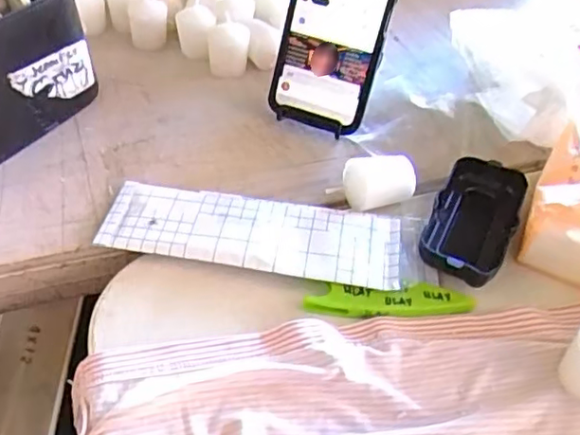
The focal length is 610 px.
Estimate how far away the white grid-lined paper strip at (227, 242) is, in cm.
41.6
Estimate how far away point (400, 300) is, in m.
0.378
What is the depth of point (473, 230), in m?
0.406
